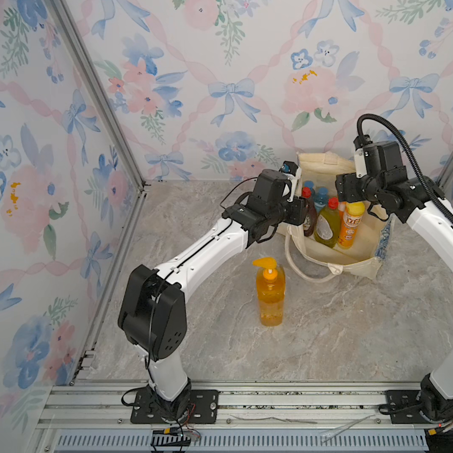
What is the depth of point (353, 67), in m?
0.935
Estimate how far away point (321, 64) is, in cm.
92.8
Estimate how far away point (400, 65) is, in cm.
93.3
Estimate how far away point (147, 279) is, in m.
0.472
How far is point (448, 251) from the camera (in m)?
0.508
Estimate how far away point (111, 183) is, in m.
1.079
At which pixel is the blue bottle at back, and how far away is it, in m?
(320, 199), 1.007 m
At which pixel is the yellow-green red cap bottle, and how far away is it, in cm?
(327, 226), 96.3 cm
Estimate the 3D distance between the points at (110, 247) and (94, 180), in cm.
23.3
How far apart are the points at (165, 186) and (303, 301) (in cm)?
69.4
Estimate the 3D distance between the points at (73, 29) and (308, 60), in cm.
63.1
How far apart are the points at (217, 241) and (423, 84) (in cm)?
82.7
